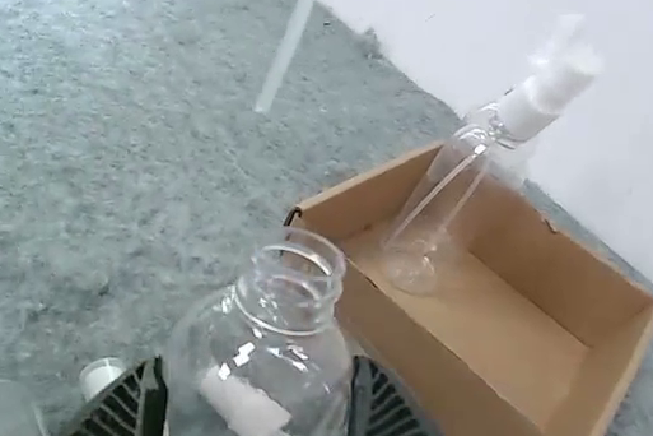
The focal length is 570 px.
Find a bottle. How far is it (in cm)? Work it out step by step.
Location: (257, 357)
Edge pixels: (169, 391), (347, 398)
Span in the image = √((347 − 169)² + (398 − 391)²) = 178 px
Real span ≈ 3.9 cm
Distance = focal length × real span / span in the image = 570 × 3.9 / 178 = 12.5 cm
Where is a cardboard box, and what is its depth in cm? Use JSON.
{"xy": [521, 355], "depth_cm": 31.3}
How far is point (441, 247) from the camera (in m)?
0.33
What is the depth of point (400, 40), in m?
0.51
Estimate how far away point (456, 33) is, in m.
0.47
